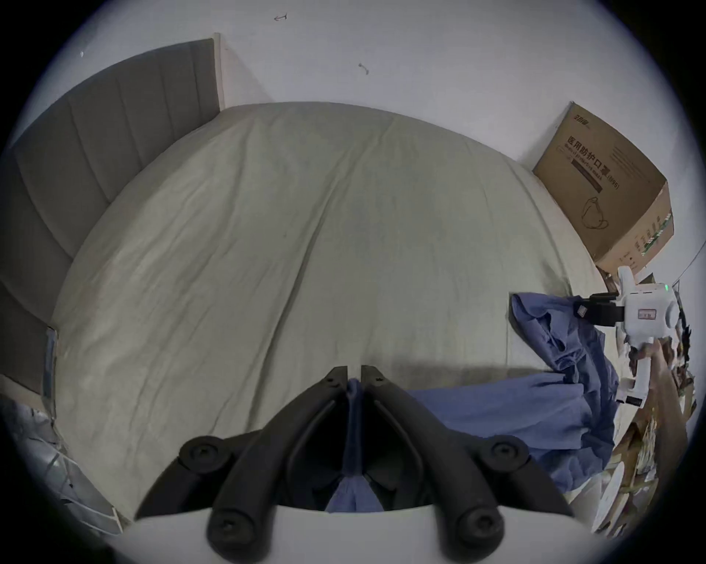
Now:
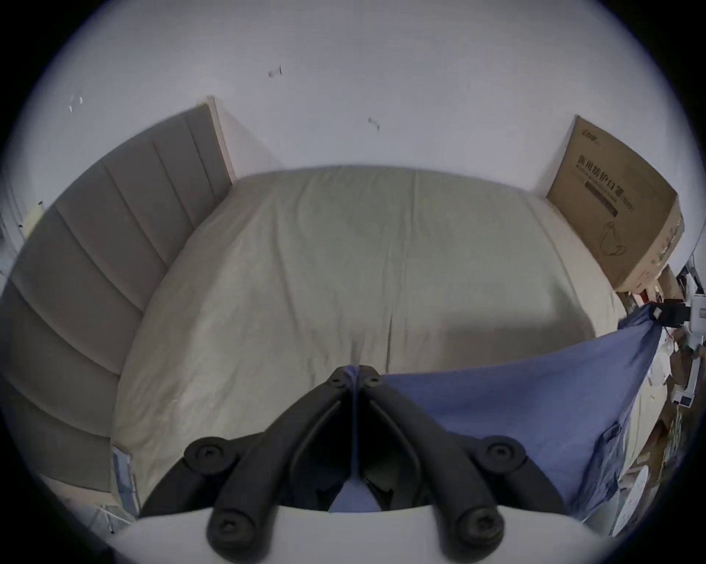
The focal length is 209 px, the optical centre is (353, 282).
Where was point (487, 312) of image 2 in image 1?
[445, 209]
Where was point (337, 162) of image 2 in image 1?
[323, 100]
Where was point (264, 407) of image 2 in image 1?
[184, 254]
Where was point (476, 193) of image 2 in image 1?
[454, 141]
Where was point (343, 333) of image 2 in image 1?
[284, 195]
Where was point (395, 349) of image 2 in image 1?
[334, 211]
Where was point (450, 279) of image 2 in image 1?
[407, 178]
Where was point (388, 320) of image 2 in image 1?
[334, 190]
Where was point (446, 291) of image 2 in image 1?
[401, 184]
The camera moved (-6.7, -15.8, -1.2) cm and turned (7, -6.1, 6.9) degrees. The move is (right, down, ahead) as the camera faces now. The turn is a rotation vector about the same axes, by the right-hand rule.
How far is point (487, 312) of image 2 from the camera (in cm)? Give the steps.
Match in image 1: (445, 209)
Lens distortion: too large to triangulate
Depth ≈ 32.4 cm
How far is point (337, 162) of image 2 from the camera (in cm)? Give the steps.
Match in image 1: (323, 100)
Lens distortion: too large to triangulate
Depth ≈ 70.7 cm
